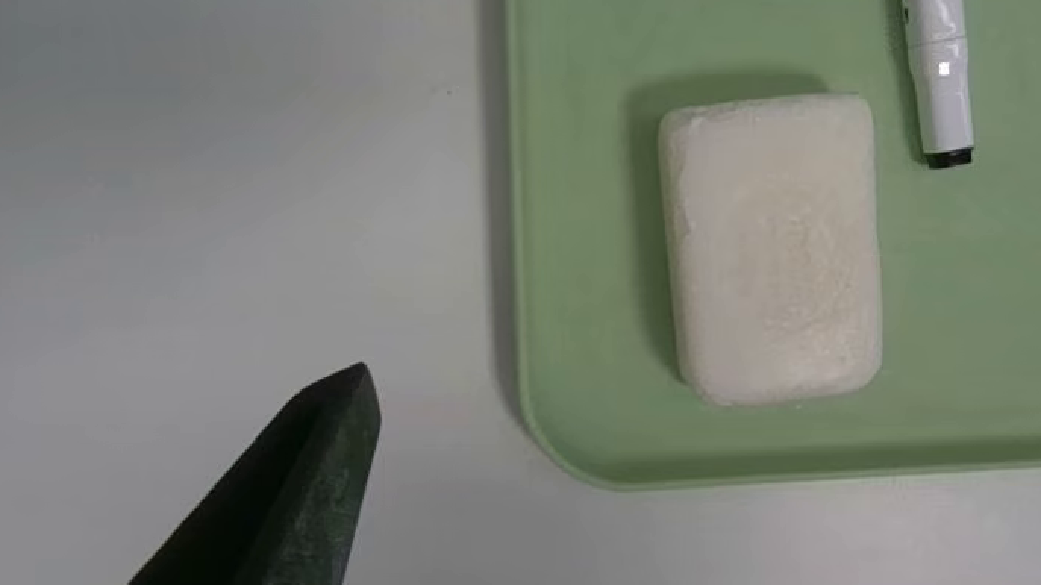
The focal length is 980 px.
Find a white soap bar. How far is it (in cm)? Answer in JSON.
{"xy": [762, 158], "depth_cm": 26.9}
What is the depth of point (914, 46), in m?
0.287
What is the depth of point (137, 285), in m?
0.275
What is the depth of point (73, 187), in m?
0.267
